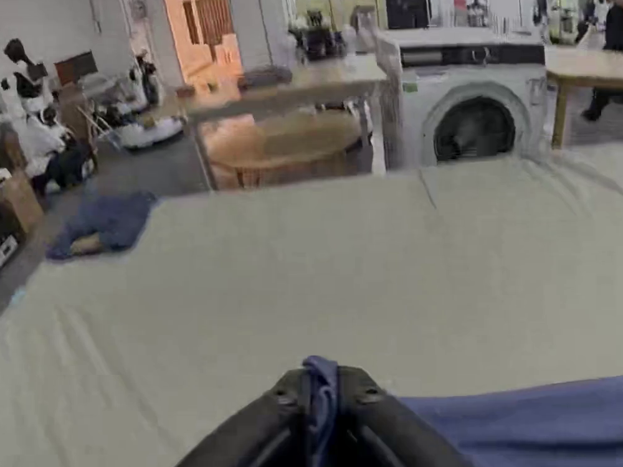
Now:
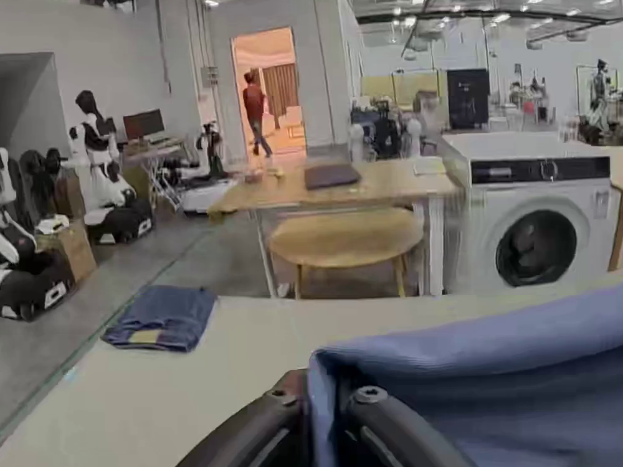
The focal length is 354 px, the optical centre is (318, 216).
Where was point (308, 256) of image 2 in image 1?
[246, 161]
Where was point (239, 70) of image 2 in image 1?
[170, 3]
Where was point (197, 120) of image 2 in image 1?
[129, 56]
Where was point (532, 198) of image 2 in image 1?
[466, 83]
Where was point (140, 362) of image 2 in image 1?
[83, 273]
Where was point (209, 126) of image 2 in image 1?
[142, 57]
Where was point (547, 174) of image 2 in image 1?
[479, 59]
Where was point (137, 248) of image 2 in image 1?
[82, 190]
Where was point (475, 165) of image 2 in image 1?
[404, 51]
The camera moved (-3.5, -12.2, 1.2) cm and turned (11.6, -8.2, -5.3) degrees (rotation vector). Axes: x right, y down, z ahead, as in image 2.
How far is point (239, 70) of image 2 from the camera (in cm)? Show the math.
In image 1: (170, 3)
Lens distortion: too large to triangulate
Estimated depth: about 591.6 cm
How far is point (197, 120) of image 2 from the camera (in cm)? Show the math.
In image 1: (129, 56)
Lens distortion: too large to triangulate
Estimated depth: about 544.1 cm
